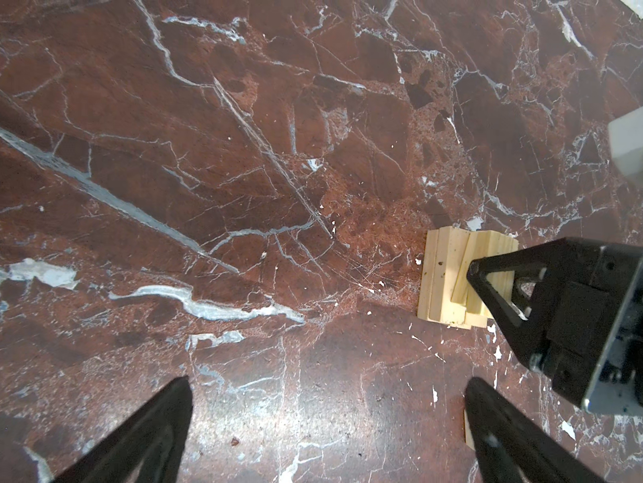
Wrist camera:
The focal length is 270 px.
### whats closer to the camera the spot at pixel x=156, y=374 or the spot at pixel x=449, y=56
spot at pixel x=156, y=374

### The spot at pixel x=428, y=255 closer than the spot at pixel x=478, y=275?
no

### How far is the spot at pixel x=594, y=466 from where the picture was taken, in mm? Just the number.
300

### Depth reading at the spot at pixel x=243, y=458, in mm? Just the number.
192

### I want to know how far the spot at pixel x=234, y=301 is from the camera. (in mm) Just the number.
197

